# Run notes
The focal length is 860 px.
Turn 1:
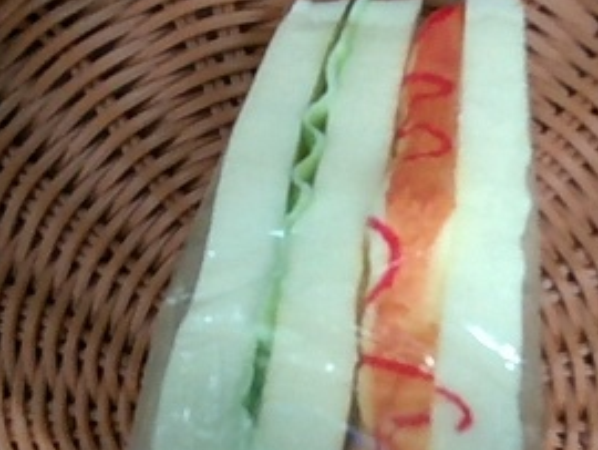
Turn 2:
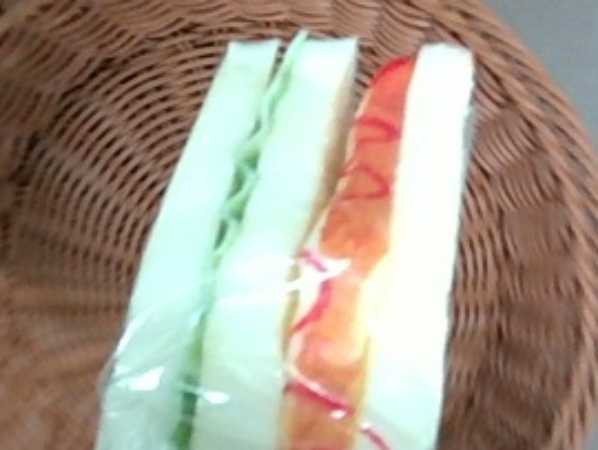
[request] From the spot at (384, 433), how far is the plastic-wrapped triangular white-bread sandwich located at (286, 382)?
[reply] Roughly 1.5 centimetres.
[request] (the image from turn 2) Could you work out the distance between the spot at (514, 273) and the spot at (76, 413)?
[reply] Around 20.6 centimetres, point to point.
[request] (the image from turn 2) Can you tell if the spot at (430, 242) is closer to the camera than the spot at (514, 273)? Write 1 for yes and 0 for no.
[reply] 1
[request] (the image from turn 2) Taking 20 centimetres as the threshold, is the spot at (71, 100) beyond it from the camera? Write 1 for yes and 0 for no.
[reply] 1
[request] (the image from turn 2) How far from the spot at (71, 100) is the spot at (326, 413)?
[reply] Approximately 27.8 centimetres.
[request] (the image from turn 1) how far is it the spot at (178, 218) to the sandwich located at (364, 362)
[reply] That's roughly 8.6 centimetres.
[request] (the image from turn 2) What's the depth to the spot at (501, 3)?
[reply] About 35.3 centimetres.
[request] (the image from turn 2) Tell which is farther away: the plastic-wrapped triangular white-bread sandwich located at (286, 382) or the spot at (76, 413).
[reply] That's the spot at (76, 413).
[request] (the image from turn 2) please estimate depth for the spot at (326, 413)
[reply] 11.3 centimetres or so.
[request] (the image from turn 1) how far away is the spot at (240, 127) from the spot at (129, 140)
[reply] About 5.0 centimetres.
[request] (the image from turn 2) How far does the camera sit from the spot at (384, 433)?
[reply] The camera is 11.3 centimetres from the spot at (384, 433).
